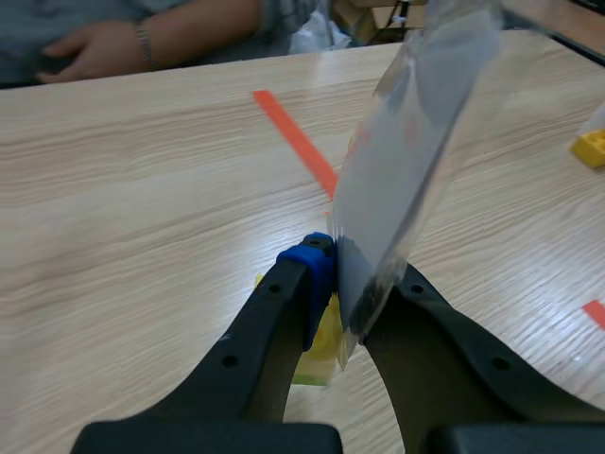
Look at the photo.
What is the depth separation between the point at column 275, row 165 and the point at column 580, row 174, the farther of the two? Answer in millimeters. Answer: 58
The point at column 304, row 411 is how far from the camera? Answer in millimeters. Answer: 196
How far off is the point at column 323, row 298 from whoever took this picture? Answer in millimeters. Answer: 125
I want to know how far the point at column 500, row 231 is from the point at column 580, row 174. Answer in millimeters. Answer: 149
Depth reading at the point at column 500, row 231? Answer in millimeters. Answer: 304
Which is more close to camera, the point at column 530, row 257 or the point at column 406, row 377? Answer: point at column 406, row 377
